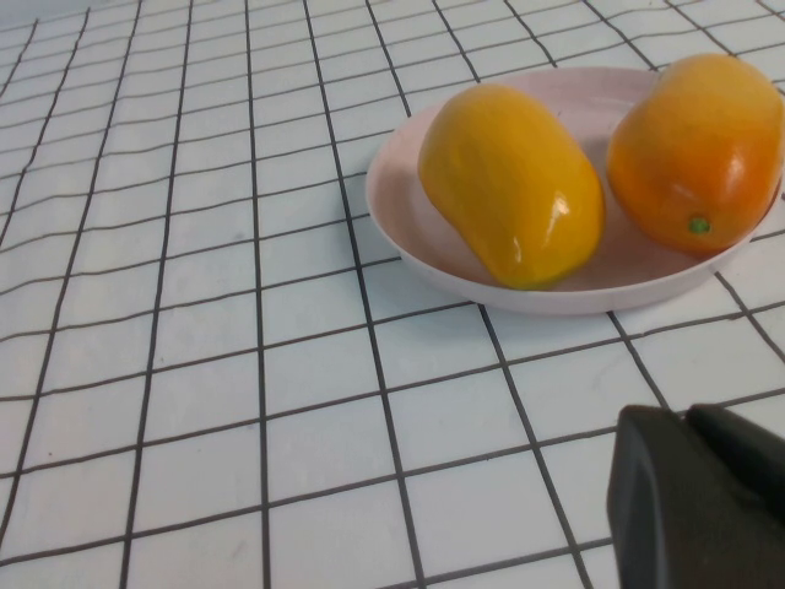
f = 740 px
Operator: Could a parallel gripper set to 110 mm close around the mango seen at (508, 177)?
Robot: Yes.
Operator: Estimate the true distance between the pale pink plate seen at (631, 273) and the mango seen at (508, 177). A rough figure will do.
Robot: 69 mm.
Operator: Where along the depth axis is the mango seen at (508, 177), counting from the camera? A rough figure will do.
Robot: 290 mm.
